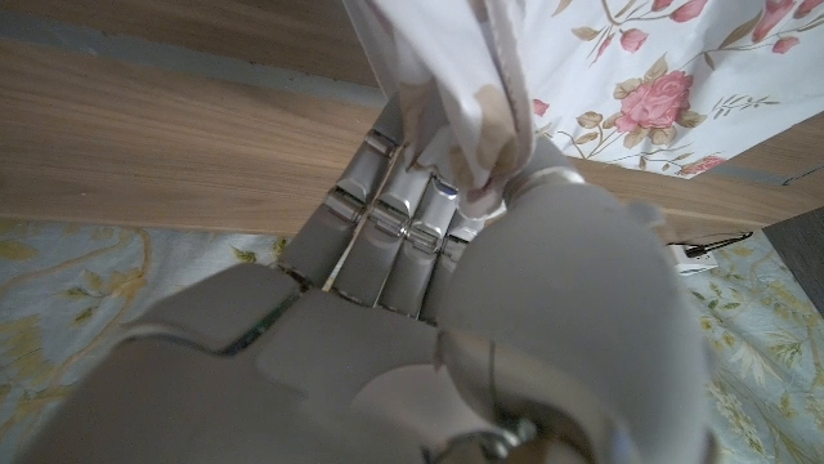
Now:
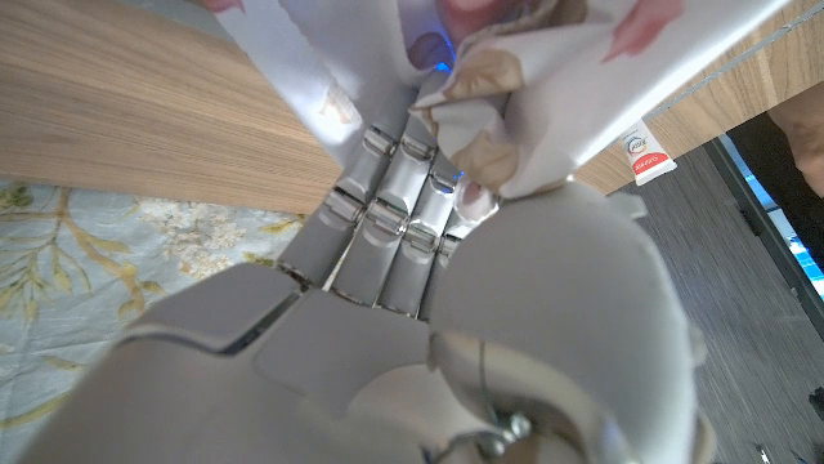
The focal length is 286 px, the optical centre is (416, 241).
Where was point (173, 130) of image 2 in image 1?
hidden
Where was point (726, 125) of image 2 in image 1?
out of view
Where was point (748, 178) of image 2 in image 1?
out of view
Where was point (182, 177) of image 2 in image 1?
hidden
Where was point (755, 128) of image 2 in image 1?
out of view
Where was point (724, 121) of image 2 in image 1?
out of view
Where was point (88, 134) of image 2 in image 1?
hidden
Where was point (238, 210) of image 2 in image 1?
hidden
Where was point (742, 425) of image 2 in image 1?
out of view
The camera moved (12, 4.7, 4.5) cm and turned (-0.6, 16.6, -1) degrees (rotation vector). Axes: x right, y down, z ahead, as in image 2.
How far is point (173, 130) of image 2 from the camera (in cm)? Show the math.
In image 1: hidden, so can't triangulate
Depth ~ 30.0 cm
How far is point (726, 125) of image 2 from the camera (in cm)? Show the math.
In image 1: out of view, so can't triangulate
Depth ~ 50.7 cm
